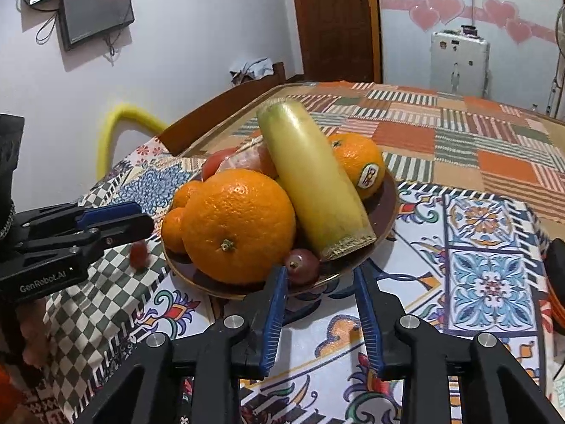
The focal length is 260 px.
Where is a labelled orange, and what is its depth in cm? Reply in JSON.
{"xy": [360, 166], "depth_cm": 17.5}
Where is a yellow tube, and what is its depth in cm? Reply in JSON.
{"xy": [122, 113], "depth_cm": 97.8}
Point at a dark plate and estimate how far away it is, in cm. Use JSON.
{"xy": [385, 217], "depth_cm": 17.3}
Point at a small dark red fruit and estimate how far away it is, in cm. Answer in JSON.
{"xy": [139, 254], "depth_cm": 19.3}
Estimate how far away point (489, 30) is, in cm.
121.0
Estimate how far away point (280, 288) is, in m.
0.100
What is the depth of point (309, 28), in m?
2.226
